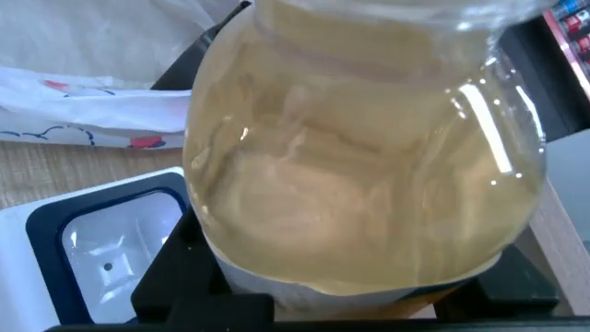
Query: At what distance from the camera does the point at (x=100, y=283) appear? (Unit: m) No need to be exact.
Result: Looks like 0.18 m.
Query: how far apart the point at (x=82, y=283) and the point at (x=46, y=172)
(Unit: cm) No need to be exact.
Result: 10 cm or so.
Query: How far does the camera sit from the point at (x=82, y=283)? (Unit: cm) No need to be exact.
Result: Maybe 17 cm.
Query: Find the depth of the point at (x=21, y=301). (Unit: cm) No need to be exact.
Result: It's roughly 15 cm from the lens.
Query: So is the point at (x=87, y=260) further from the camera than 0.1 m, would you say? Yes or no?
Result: yes
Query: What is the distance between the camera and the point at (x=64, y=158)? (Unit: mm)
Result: Estimated at 234 mm.
